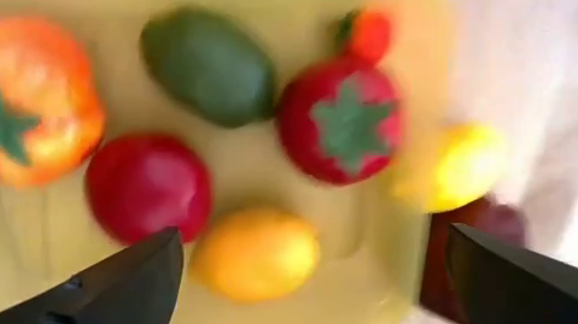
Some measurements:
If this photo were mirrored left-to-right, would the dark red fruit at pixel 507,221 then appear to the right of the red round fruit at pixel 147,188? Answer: no
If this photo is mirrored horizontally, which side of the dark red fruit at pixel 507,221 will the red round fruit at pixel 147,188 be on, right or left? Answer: right
